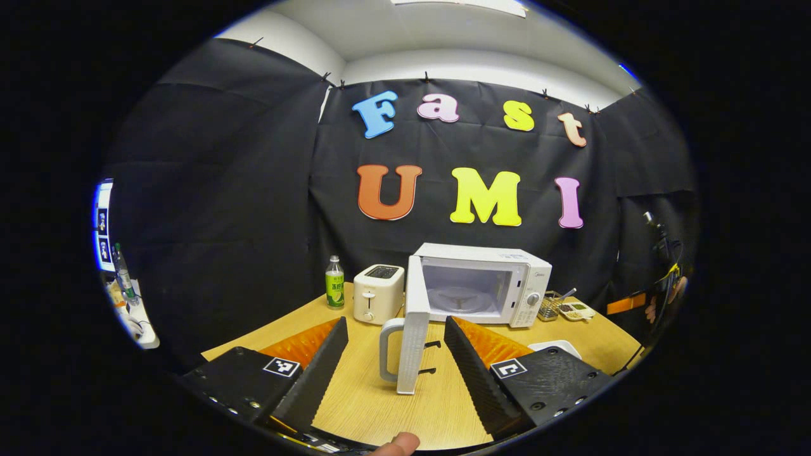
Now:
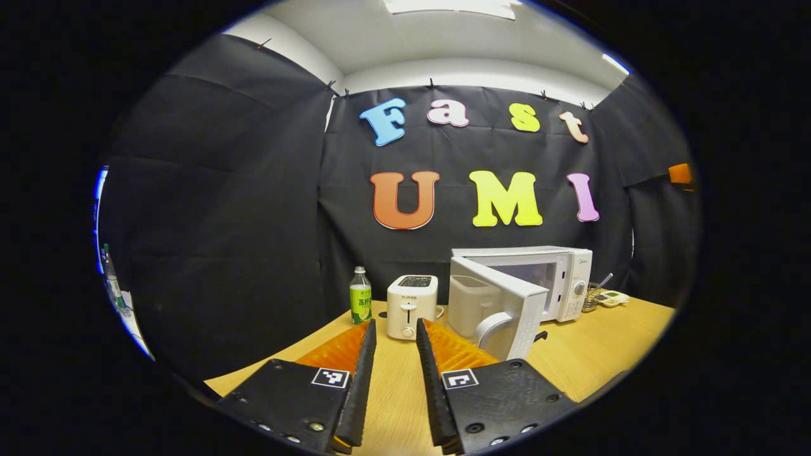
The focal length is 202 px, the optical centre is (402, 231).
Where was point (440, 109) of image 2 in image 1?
[430, 104]
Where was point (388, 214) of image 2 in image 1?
[370, 204]
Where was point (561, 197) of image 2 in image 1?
[545, 201]
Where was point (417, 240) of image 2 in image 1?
[396, 230]
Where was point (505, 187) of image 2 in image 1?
[487, 186]
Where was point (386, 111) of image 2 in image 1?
[378, 104]
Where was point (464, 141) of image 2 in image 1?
[451, 137]
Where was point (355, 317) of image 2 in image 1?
[329, 299]
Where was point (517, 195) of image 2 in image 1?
[499, 194]
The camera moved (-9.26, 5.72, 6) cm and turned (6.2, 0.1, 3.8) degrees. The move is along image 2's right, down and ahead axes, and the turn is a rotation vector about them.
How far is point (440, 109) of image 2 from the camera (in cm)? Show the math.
In image 1: (430, 104)
Lens distortion: too large to triangulate
Depth ≈ 88.9 cm
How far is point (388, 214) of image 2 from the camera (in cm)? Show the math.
In image 1: (370, 204)
Lens distortion: small
With the camera's turn undone = (370, 204) rotated by (-6.2, -0.1, -3.8) degrees = (369, 228)
Parallax in x = 369 − 388 = -19 px
Pixels from centre = 369 − 402 = -33 px
Depth = (focal length × move right − pixels from centre × move ahead) ÷ parallax = (202 × (-9.26) − (-33) × 6) ÷ (-19) = (-1870.52 − (-198)) ÷ (-19) = -1672.52 ÷ (-19) = 88.0 cm
